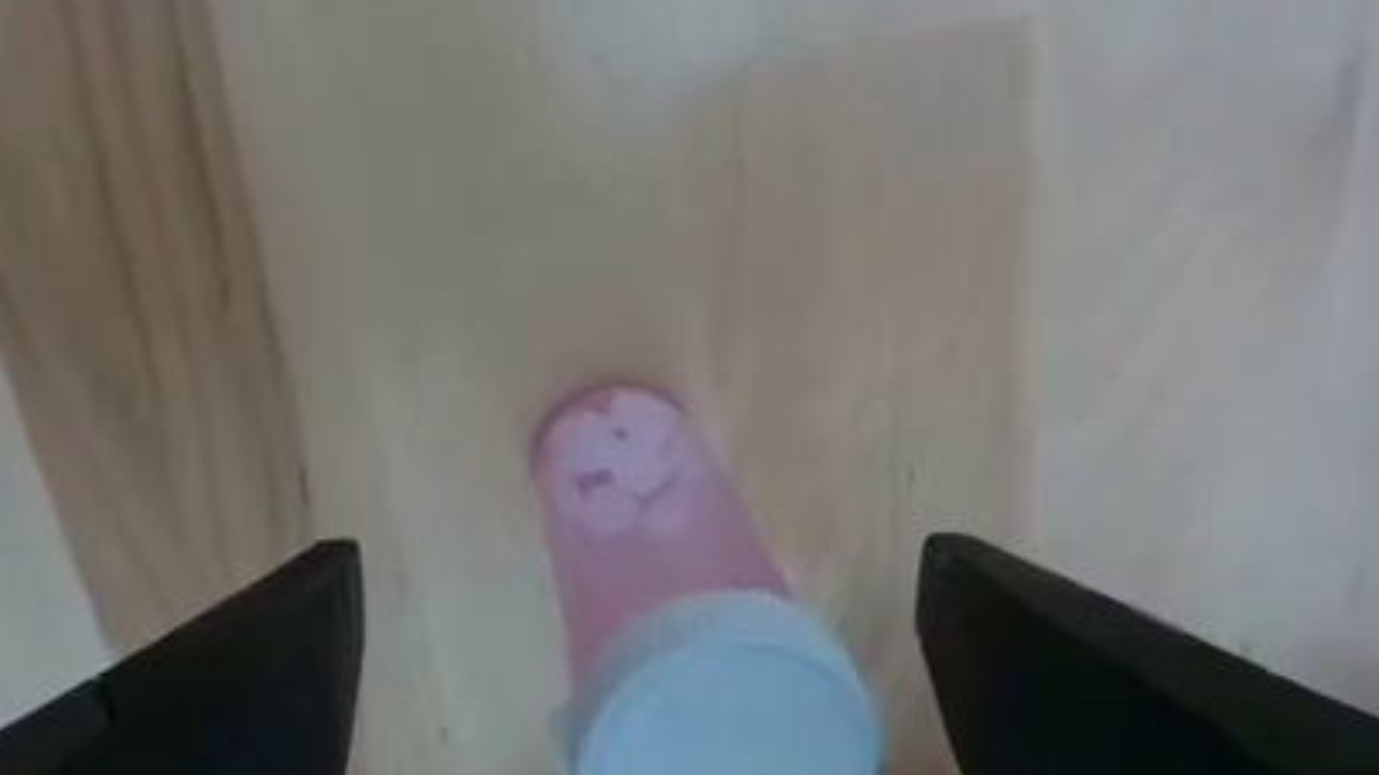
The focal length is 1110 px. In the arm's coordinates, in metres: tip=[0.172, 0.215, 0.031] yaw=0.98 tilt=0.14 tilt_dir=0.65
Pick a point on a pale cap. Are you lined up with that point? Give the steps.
Pale cap: pixel (725, 763)
Going straight down, the gripper lands at: (641, 588)
Error right in the picture ≈ 0.001 m
Error up in the picture ≈ 0.000 m
Picture right, in the arm's axes = (cos(yaw), sin(yaw)) = (cos(0.98), sin(0.98)) = (0.557, 0.830)
Picture up, in the arm's axes = (-sin(yaw), cos(yaw)) = (-0.830, 0.557)
Move = error right * picture right + error up * picture up = 0.001 * (0.557, 0.830) + 0.000 * (-0.830, 0.557) = (0.001, 0.001) m
Goal = tip + move = (0.172, 0.215) + (0.001, 0.001) = (0.173, 0.216) m
Distance to move = sqrt(0.001^2 + 0.001^2) = 0.001 m
Lined up (within 0.02 m)? 0.001 < 0.02, so yes
